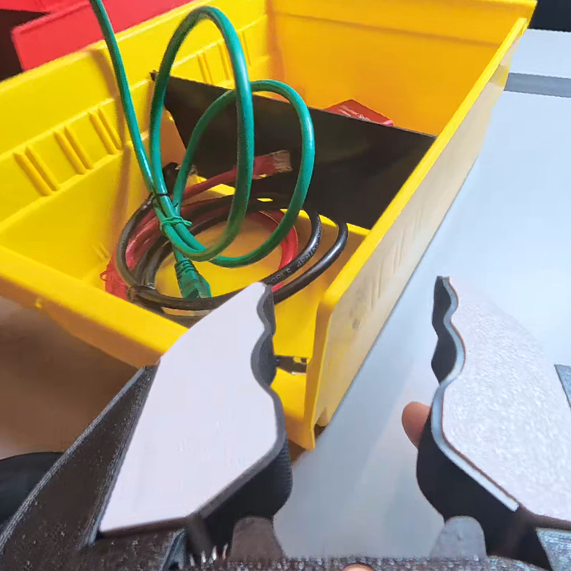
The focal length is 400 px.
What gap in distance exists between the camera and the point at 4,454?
20.9 cm

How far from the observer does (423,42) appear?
0.948 ft

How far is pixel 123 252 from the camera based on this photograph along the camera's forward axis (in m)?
0.233

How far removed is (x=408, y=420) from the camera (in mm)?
172

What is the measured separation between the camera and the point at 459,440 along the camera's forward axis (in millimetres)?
67

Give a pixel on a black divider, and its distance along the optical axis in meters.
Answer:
(345, 163), 0.236 meters

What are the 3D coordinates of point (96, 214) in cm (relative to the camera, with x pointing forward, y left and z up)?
(26.8, 10.7, 4.0)

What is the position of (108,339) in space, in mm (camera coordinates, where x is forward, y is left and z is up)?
(186, 71, -25)

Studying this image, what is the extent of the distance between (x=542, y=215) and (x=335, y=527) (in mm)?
242

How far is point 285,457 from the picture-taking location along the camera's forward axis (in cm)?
7.3

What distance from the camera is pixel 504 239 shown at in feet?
0.817

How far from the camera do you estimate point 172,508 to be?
65 millimetres
